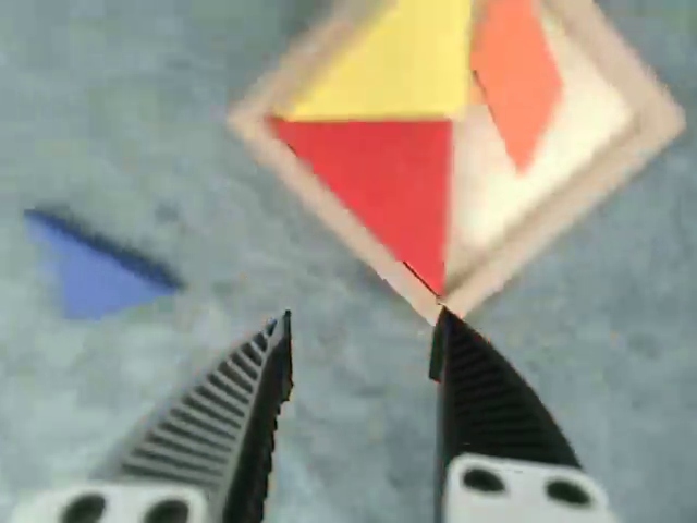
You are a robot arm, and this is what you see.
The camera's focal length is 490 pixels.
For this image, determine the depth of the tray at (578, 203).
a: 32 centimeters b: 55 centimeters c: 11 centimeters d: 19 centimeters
d: 19 centimeters
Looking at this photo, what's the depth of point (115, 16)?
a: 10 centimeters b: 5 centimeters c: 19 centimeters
c: 19 centimeters
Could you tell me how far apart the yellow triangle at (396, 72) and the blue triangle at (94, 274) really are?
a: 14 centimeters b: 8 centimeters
a: 14 centimeters
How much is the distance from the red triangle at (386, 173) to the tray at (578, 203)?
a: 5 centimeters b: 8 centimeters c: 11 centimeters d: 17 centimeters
b: 8 centimeters
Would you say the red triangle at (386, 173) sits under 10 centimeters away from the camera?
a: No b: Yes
a: No
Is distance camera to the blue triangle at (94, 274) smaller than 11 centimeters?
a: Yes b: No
b: No
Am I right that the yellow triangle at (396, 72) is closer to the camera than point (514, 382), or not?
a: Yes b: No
b: No
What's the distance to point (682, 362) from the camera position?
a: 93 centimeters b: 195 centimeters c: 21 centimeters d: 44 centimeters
c: 21 centimeters
